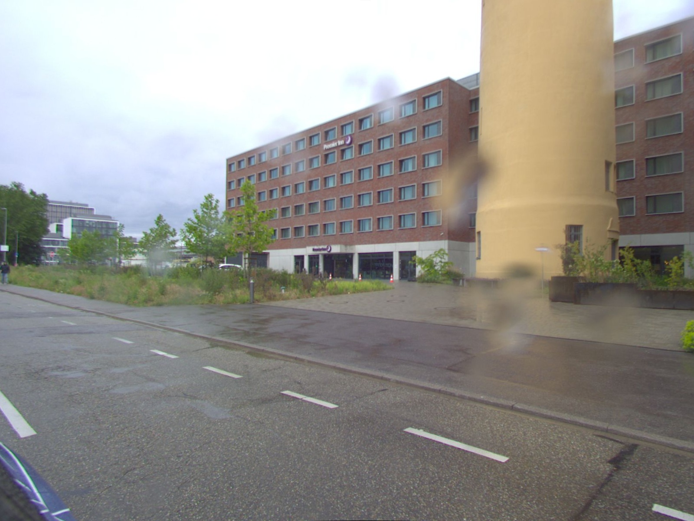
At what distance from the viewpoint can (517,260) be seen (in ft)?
85.2

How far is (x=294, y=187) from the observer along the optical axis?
62.0 metres

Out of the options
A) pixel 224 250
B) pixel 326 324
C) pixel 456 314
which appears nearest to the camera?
pixel 326 324

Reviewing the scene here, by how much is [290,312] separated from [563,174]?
19609mm

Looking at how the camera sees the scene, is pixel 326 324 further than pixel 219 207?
No

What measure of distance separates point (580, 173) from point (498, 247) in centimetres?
630

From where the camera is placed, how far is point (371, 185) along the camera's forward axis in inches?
1997

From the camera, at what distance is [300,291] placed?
20101 mm

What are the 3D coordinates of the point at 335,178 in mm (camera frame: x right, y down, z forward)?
(-1418, -10132, 55357)

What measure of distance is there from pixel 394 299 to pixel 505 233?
1265 centimetres

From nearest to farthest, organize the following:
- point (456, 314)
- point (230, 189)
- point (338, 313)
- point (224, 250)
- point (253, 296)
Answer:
1. point (456, 314)
2. point (338, 313)
3. point (253, 296)
4. point (224, 250)
5. point (230, 189)

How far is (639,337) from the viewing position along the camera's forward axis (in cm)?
832

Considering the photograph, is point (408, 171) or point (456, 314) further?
point (408, 171)

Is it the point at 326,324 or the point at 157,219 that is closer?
the point at 326,324

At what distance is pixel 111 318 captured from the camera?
39.8 ft

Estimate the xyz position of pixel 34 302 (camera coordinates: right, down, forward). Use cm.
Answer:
(-1146, 149, 1653)

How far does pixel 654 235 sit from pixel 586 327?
30060mm

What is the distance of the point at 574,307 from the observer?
13.2 meters

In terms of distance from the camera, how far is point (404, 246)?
154ft

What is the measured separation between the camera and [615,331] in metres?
9.38

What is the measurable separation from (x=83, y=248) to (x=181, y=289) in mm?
40380

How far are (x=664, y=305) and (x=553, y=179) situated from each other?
13464mm

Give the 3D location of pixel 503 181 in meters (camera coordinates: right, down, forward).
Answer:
(9.90, -4.84, 26.93)
